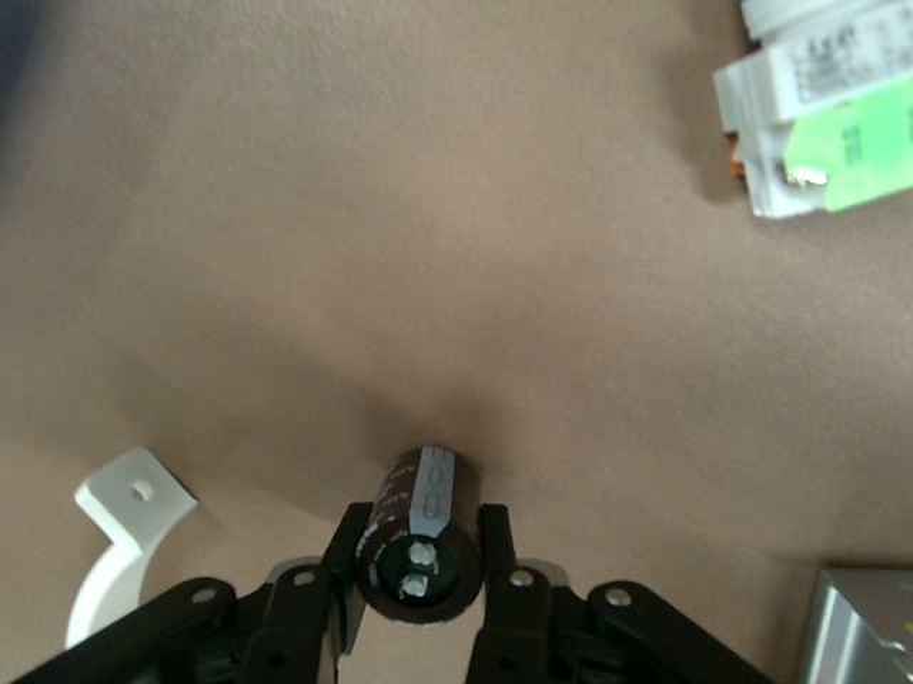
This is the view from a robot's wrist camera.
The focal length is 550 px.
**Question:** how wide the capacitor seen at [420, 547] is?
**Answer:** about 2.8 cm

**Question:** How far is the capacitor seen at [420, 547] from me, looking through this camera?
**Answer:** about 12.7 cm

